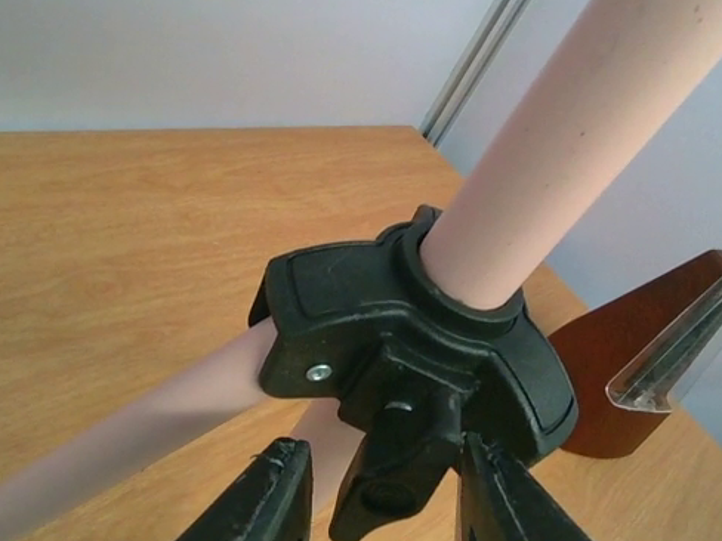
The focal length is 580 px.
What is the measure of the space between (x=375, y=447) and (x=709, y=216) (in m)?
0.65

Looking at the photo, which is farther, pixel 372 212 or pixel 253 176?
pixel 372 212

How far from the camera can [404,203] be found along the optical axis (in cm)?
66.7

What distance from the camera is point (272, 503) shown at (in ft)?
0.23

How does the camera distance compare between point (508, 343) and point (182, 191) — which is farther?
point (182, 191)

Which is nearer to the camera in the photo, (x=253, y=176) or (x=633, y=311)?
(x=633, y=311)

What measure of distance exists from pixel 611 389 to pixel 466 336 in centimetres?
42.8

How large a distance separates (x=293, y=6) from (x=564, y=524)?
0.57 metres

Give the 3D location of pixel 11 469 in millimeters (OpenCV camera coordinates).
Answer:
(-185, 105, 312)

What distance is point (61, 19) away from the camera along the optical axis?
44.0 centimetres

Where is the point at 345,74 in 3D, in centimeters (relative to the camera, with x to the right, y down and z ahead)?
(-1.7, -22.6, 66.7)

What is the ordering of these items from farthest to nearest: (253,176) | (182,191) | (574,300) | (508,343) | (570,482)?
(574,300), (253,176), (182,191), (570,482), (508,343)

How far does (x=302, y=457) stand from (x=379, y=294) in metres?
0.03

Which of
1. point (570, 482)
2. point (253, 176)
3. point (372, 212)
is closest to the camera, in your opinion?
point (570, 482)

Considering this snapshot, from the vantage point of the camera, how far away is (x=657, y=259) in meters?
0.66

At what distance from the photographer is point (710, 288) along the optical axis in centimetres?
42.2

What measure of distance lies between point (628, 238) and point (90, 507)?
0.61 metres

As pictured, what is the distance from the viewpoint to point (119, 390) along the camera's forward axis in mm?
367

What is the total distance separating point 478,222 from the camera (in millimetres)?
92

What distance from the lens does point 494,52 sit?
0.76 meters

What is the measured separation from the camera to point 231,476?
35.9 centimetres

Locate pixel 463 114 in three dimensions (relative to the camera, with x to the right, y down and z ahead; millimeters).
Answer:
(146, -221, 812)

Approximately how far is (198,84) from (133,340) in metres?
0.28
